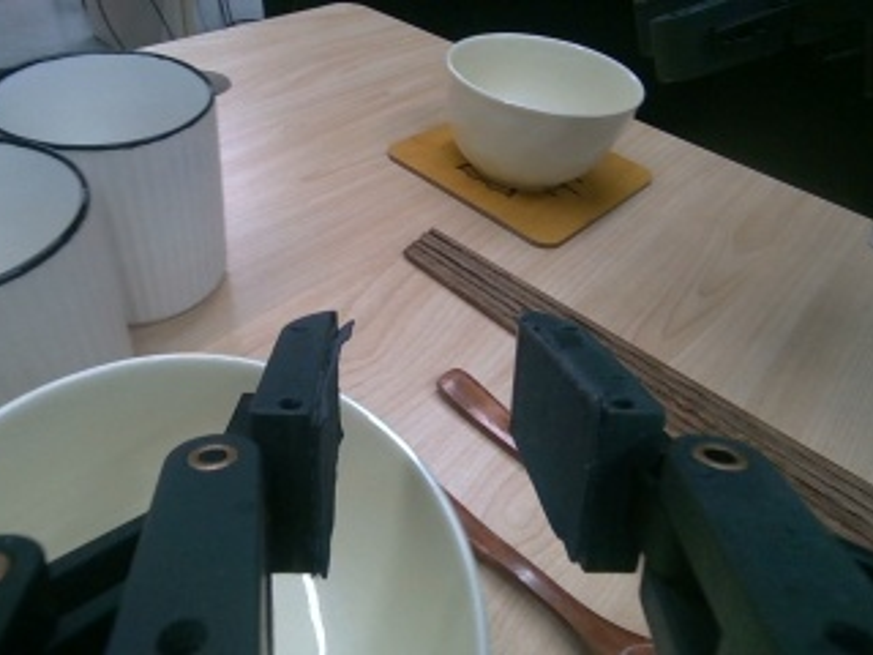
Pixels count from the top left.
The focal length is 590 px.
Placing a thin print of this photo face up on a lightbox and looking down, which side would the mug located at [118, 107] appear on: right or left? -> Left.
To reach the mug from the image centre, should the gripper move away from or towards the image's right edge? -> Away from.
